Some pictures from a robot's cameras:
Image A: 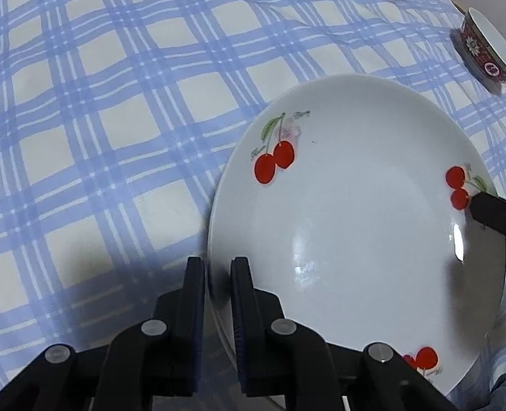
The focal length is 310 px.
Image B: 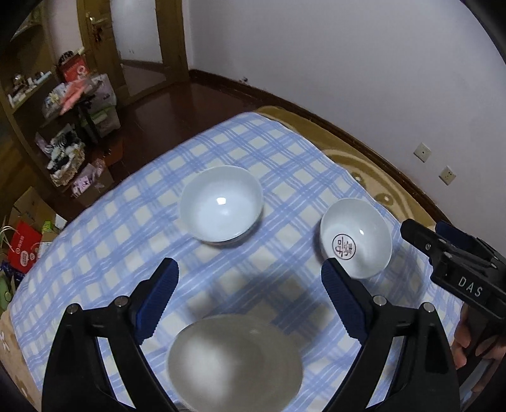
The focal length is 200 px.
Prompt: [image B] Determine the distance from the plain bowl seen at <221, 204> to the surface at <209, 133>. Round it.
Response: 19 cm

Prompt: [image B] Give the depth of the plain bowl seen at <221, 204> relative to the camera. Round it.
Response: 29 cm

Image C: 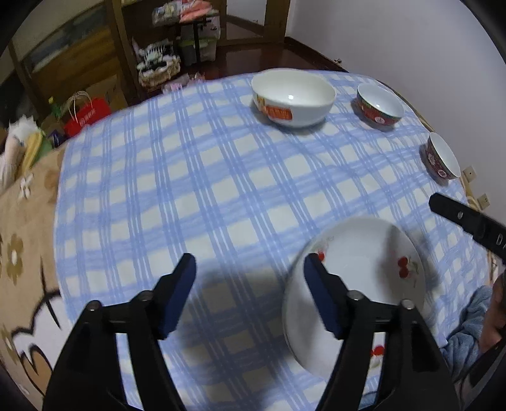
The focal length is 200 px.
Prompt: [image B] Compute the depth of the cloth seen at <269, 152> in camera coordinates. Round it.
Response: 36 cm

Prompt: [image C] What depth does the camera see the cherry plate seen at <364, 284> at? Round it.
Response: 19 cm

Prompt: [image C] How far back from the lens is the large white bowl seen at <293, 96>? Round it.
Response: 31 cm

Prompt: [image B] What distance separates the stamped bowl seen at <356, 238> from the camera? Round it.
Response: 27 cm

